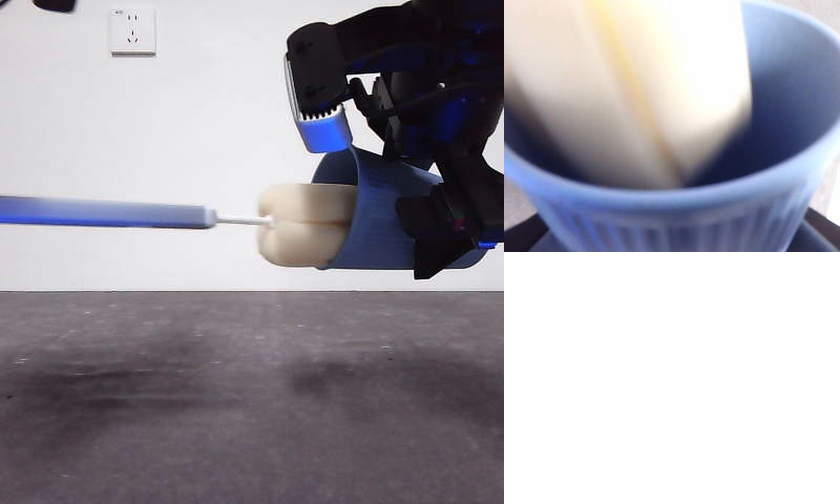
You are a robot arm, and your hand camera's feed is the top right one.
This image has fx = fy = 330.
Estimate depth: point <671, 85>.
Close to 8.2 centimeters.
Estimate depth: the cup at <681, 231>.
Close to 6.1 centimeters.
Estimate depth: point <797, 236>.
Close to 11.2 centimeters.
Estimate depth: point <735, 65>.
Close to 9.2 centimeters.
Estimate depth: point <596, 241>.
Close to 6.8 centimeters.
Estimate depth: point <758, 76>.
Close to 10.9 centimeters.
